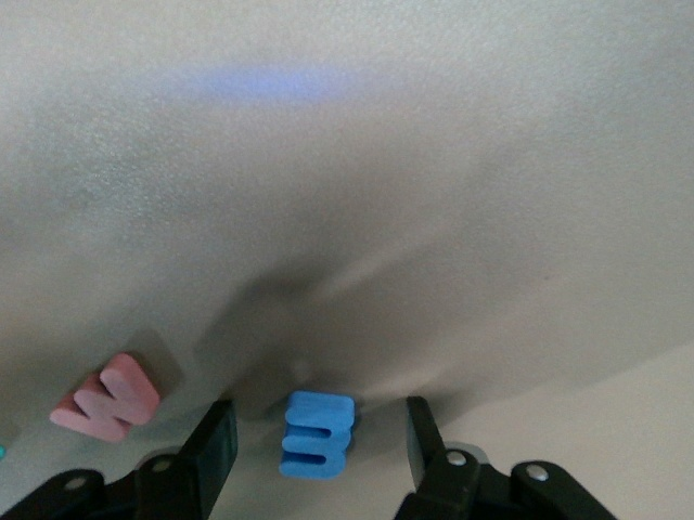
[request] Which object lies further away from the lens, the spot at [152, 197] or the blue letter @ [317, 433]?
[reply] Farther: the blue letter @ [317, 433]
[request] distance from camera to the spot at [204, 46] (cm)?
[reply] It's 10.0 cm away.
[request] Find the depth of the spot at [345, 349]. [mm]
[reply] The depth is 140 mm.
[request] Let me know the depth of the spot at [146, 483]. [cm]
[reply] Estimated at 10.3 cm.
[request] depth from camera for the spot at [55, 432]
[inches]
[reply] 6.2 in.
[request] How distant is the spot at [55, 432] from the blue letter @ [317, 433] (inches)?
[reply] It comes to 3.9 in.
